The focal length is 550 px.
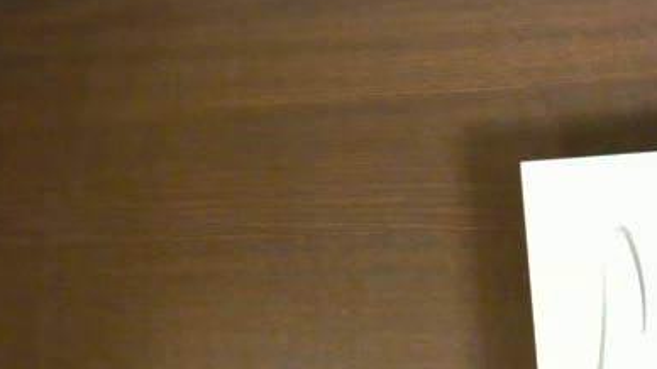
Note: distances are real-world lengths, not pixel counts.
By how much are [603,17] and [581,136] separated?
0.091 meters

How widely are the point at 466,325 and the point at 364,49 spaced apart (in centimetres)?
22.4

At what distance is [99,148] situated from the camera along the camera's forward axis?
48.2cm

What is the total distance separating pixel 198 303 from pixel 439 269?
18.6 centimetres

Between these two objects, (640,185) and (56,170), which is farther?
(56,170)

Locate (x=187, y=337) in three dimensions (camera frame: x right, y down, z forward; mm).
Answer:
(-108, 118, 425)

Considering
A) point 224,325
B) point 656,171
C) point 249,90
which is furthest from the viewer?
point 249,90

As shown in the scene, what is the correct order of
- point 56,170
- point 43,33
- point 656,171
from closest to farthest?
point 656,171, point 56,170, point 43,33

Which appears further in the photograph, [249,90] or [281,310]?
[249,90]

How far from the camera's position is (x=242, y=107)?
454 millimetres

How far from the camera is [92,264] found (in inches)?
18.11

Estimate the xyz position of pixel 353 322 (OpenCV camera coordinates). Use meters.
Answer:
(0.018, 0.100, 0.394)

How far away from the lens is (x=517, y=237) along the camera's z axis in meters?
0.376

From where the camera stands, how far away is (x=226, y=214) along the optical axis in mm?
438

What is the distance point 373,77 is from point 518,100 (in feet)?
0.366

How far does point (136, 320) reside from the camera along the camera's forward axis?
0.439m

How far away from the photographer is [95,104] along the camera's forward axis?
492 mm

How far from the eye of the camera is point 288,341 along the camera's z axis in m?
0.403

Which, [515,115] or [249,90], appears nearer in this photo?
[515,115]

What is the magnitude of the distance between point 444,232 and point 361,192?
0.227 feet

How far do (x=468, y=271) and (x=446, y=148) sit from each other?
3.62 inches

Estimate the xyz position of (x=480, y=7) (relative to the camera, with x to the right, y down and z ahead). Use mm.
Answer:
(116, -135, 419)

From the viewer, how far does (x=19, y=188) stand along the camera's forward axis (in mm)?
495
